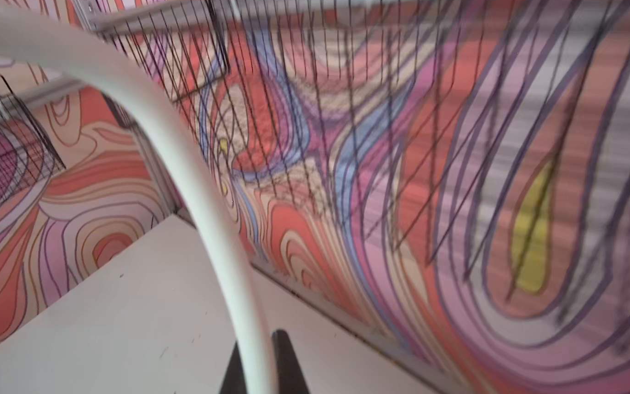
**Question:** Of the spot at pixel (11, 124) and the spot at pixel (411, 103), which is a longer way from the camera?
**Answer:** The spot at pixel (11, 124).

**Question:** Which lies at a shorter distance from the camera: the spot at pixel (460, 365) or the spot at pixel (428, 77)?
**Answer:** The spot at pixel (428, 77).

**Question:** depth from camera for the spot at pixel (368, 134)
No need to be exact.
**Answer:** 37 cm.

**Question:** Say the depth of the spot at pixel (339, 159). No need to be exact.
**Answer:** 42 cm.

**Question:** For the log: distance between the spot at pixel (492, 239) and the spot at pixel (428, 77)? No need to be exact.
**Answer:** 17 cm.

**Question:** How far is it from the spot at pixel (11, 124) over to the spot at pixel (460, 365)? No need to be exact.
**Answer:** 83 cm.

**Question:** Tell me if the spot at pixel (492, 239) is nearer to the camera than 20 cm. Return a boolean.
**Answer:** False

